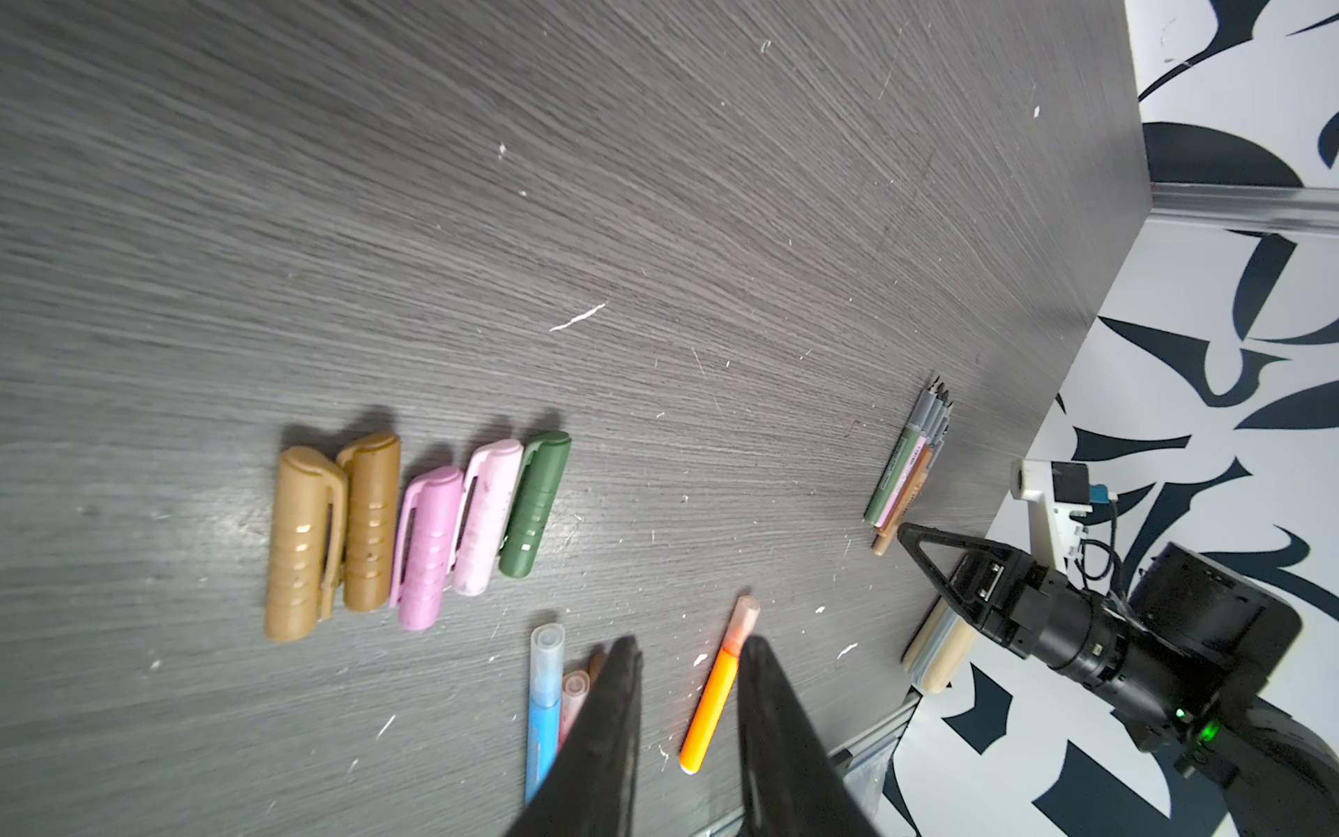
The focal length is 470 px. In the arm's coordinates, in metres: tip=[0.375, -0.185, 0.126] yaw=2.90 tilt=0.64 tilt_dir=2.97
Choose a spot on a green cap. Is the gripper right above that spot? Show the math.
Green cap: at (546, 451)
Going straight down, the gripper lands at: (510, 448)
Gap right in the image ≈ 0.013 m
Gap up in the image ≈ -0.006 m
Image right, in the arm's axes = (cos(yaw), sin(yaw)) = (cos(2.90), sin(2.90)) = (-0.971, 0.239)
Image up, in the arm's axes = (-sin(yaw), cos(yaw)) = (-0.239, -0.971)
Move = gap right × image right + gap up × image up = 0.013 × (-0.971, 0.239) + (-0.006) × (-0.239, -0.971) = (-0.011, 0.009) m
New position = tip + move = (0.375, -0.185) + (-0.011, 0.009) = (0.364, -0.176) m
Length of the move = √((-0.011)² + 0.009²) = 0.014 m
Lined up (within 0.02 m)? 0.014 < 0.02, so yes
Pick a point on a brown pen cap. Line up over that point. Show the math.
Brown pen cap: at (369, 460)
Going straight down, the gripper lands at: (510, 448)
Gap right in the image ≈ -0.041 m
Gap up in the image ≈ 0.009 m, after correcting for the viewing angle (in raw pixels, the point is below the landing spot)
Image right, in the arm's axes = (cos(yaw), sin(yaw)) = (cos(2.90), sin(2.90)) = (-0.971, 0.239)
Image up, in the arm's axes = (-sin(yaw), cos(yaw)) = (-0.239, -0.971)
Move = gap right × image right + gap up × image up = -0.041 × (-0.971, 0.239) + 0.009 × (-0.239, -0.971) = (0.038, -0.019) m
New position = tip + move = (0.375, -0.185) + (0.038, -0.019) = (0.413, -0.204) m
Length of the move = √(0.038² + (-0.019)²) = 0.042 m
Lined up before moving (within 0.02 m)? 0.042 ≥ 0.02, so no
